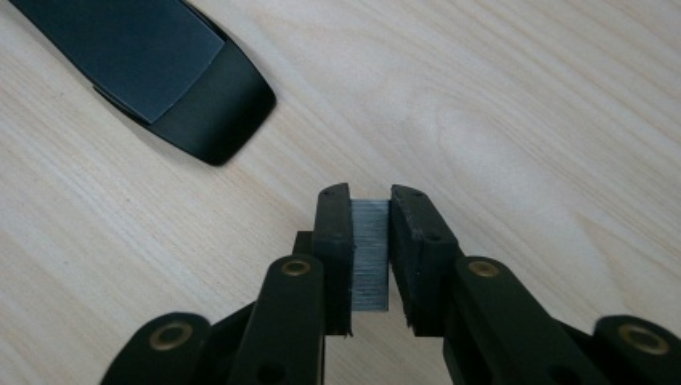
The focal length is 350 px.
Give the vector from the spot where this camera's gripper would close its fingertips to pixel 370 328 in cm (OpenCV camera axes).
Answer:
(0.3, 4.6, 2.1)

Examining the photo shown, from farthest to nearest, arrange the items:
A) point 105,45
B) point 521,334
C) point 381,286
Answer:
point 105,45, point 381,286, point 521,334

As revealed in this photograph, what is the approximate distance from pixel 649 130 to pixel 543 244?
0.214ft

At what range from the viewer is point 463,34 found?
0.147 m

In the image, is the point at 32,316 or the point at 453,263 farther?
the point at 32,316

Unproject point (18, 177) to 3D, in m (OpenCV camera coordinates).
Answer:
(-0.132, -0.006, 0.142)

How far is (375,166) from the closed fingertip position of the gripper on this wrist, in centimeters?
3.4

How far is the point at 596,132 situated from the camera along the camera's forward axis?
14.2cm

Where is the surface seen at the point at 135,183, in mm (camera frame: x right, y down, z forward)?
(-83, -3, 141)

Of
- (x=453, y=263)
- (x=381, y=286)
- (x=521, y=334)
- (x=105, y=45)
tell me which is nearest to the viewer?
(x=521, y=334)

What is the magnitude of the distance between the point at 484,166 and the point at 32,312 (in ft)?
0.614

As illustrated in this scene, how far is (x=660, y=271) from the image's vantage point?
5.31 inches

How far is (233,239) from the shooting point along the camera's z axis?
0.453 feet

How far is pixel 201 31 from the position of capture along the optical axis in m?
0.132

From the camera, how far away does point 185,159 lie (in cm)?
14.2

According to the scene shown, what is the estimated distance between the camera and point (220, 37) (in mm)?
132

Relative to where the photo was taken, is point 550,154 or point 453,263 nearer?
point 453,263

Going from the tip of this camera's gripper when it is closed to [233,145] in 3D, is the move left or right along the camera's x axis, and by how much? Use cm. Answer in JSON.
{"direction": "left", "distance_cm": 5.1}

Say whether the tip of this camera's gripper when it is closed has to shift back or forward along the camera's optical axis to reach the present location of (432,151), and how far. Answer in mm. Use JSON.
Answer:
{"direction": "forward", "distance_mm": 29}

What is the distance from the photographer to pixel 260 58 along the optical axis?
0.147m

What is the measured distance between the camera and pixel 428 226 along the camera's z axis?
0.260ft

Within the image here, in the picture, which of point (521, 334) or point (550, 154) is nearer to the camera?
point (521, 334)

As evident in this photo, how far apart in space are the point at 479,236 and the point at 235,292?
0.322 feet

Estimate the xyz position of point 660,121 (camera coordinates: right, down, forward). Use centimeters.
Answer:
(13.1, -2.9, 14.2)

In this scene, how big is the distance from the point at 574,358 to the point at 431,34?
0.440 feet

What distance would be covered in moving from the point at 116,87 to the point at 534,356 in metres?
0.152

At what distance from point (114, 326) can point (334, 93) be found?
0.127 m
